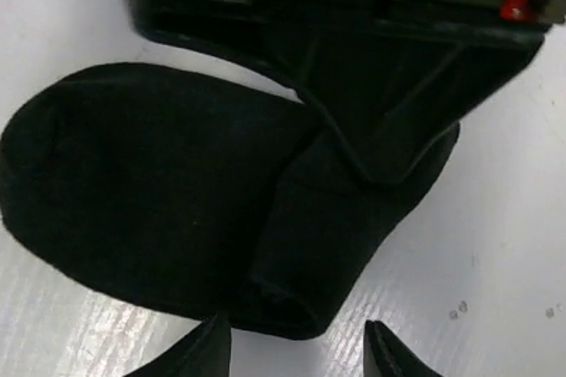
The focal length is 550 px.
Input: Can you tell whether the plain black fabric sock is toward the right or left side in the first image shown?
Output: Left.
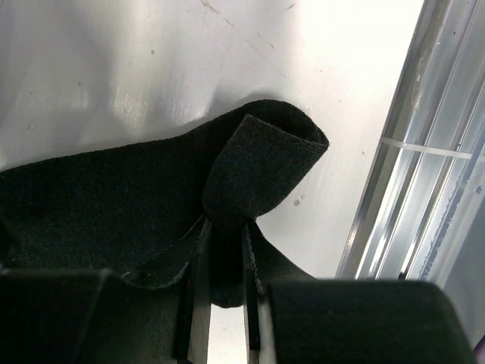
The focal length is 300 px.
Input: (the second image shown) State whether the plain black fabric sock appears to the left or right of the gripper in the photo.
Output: Left.
